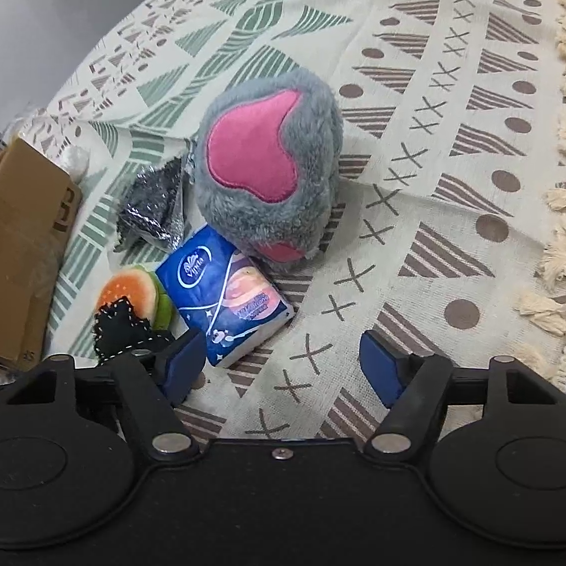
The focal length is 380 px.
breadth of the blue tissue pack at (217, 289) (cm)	5.0
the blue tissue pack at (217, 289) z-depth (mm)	197
